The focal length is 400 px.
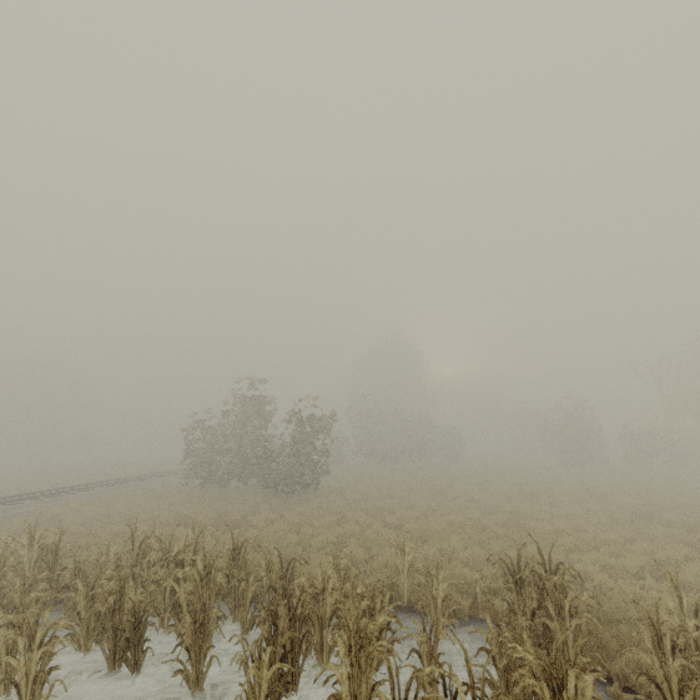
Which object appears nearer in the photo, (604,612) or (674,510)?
(604,612)

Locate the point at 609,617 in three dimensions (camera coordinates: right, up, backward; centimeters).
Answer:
(464, -483, -720)

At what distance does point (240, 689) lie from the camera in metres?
6.14

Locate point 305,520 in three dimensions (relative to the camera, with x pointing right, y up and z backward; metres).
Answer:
(-1.76, -6.70, -15.24)

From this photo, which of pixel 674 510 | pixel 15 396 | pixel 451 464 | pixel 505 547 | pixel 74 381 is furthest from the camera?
pixel 74 381

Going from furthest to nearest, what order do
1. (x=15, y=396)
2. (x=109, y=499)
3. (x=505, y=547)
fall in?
(x=15, y=396) → (x=109, y=499) → (x=505, y=547)

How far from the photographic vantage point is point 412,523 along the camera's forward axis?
14161 mm

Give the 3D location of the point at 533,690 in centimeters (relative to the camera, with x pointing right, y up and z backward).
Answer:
(198, -371, -429)

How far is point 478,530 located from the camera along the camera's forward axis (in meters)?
14.2

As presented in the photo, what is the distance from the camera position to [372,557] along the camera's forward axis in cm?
1146

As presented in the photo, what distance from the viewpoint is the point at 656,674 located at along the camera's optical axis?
188 inches

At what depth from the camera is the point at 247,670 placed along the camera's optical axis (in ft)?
16.4

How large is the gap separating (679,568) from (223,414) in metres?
22.1

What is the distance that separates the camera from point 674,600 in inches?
318

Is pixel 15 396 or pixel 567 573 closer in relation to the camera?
pixel 567 573

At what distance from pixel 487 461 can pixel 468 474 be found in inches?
645

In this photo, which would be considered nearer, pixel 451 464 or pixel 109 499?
pixel 109 499

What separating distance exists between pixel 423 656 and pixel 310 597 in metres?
2.04

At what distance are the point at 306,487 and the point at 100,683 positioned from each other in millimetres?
16196

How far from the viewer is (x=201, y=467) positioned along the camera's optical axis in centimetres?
2512
